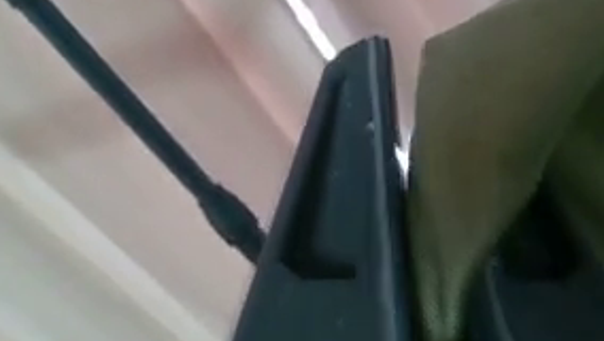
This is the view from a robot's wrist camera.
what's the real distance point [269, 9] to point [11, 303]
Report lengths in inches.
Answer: approx. 22.8 in
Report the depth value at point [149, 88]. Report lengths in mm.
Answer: approx. 795 mm
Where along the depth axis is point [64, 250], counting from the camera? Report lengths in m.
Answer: approx. 0.950 m
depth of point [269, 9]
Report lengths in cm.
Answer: approx. 73.5 cm
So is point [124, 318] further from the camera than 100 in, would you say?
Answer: no
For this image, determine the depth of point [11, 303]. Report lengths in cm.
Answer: approx. 100.9 cm
